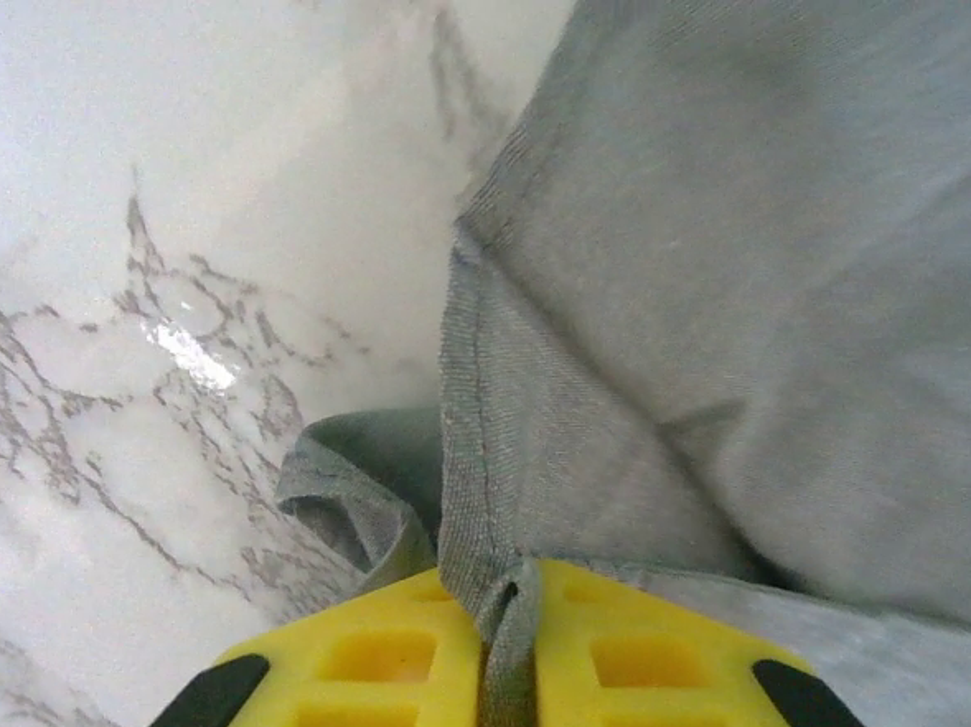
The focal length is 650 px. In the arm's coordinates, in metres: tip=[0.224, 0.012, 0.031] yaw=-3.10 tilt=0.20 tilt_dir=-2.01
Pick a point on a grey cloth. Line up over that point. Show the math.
Grey cloth: at (739, 330)
Where the gripper would land: (510, 593)
Error right in the image ≈ 0.042 m
Error up in the image ≈ 0.033 m
Image right, in the arm's axes = (cos(yaw), sin(yaw)) = (cos(-3.10), sin(-3.10)) = (-0.999, -0.042)
Image up, in the arm's axes = (-sin(yaw), cos(yaw)) = (0.042, -0.999)
Move = error right × image right + error up × image up = 0.042 × (-0.999, -0.042) + 0.033 × (0.042, -0.999) = (-0.041, -0.035) m
New position = tip + move = (0.224, 0.012) + (-0.041, -0.035) = (0.183, -0.023) m
Distance to move = √((-0.041)² + (-0.035)²) = 0.054 m
Already lined up (within 0.02 m)? 0.054 ≥ 0.02, so no
